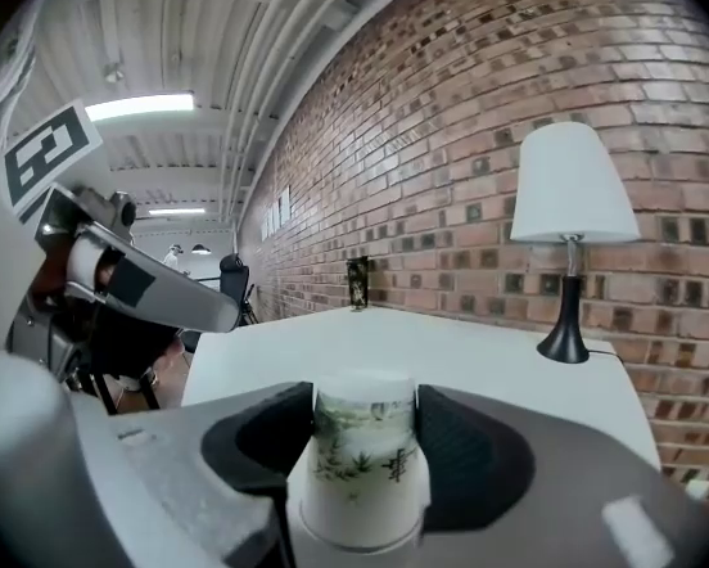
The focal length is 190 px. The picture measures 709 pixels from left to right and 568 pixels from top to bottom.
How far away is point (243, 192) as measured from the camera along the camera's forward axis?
3527 mm

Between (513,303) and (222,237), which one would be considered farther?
(222,237)

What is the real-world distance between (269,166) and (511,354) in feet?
9.059

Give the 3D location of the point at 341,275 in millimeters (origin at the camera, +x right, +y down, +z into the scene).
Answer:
(-68, -42, 964)

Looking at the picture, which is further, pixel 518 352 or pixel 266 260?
pixel 266 260

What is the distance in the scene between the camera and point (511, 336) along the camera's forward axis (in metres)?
0.339

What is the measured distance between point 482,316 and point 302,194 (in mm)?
1308

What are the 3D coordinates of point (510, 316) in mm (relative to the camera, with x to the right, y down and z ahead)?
(374, 77, 380)

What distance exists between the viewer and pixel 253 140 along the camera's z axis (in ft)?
6.788

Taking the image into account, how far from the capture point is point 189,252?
3628 millimetres

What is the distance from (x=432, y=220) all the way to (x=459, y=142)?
24.4 centimetres

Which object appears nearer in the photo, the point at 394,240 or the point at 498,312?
the point at 498,312

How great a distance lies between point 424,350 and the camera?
343 millimetres

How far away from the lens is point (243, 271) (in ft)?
5.155

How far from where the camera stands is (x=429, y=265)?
22.06 inches

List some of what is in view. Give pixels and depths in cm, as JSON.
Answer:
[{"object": "white paper cup", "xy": [362, 458], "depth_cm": 7.0}]

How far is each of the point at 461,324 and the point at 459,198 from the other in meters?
0.340

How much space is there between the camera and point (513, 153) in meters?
0.327
